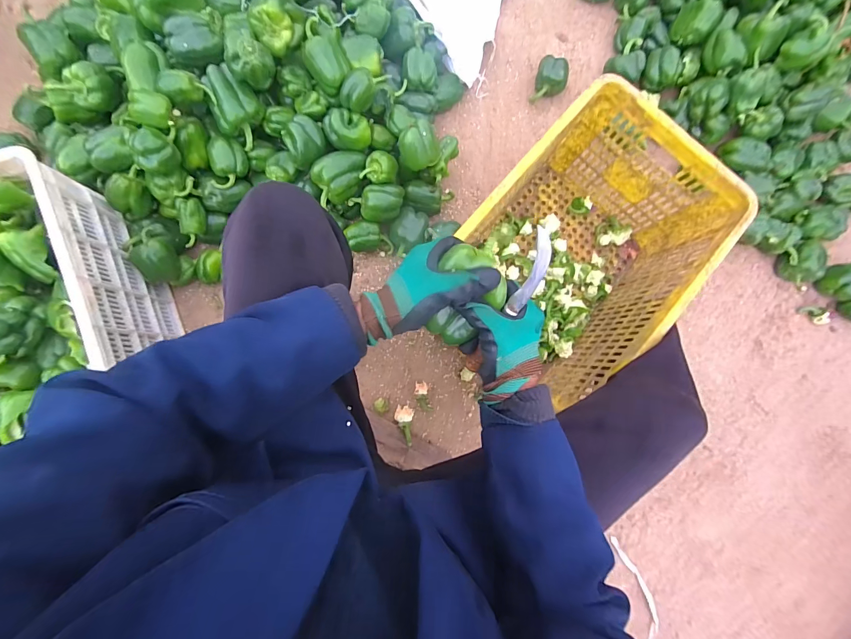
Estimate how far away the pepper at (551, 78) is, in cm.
85.6
